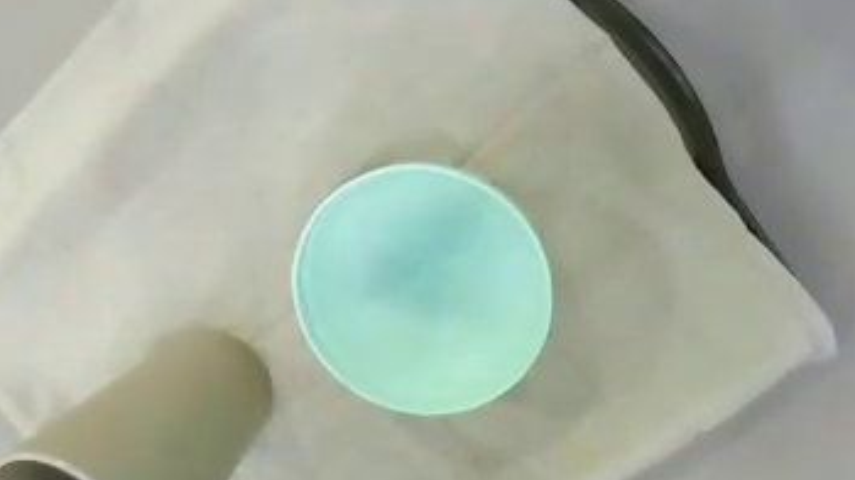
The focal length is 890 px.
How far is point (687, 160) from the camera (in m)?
0.390
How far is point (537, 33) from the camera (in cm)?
38.7
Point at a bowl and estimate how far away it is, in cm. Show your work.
Location: (420, 285)
Opposite edges: (292, 288), (552, 288)
Size in the image = 552 - 292 = 260 px
Real size ≈ 11.5 cm
Depth = focal length × real size / size in the image = 890 × 11.5 / 260 = 39.4 cm
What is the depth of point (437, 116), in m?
0.404
